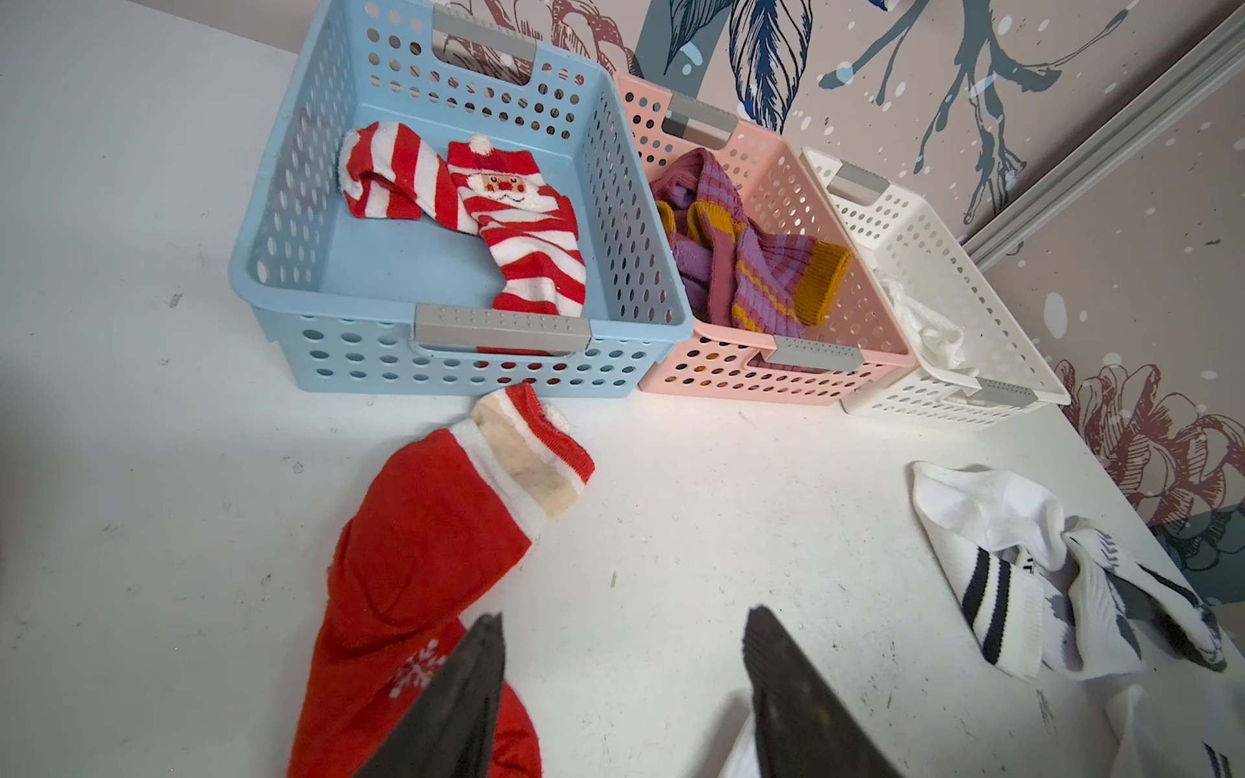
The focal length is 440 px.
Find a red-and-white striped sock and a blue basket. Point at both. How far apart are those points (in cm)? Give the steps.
Red-and-white striped sock: pixel (395, 179), depth: about 29.3 cm
Blue basket: pixel (334, 277), depth: about 27.3 cm
Offset in the image plane: about 7.1 cm
Depth offset = 29.3 - 27.3 = 2.0 cm
Total distance = sqrt(offset in the image plane^2 + depth offset^2) = sqrt(7.1^2 + 2.0^2) = 7.4 cm
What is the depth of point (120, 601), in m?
0.17
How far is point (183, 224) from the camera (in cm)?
25.7
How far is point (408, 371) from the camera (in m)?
0.23
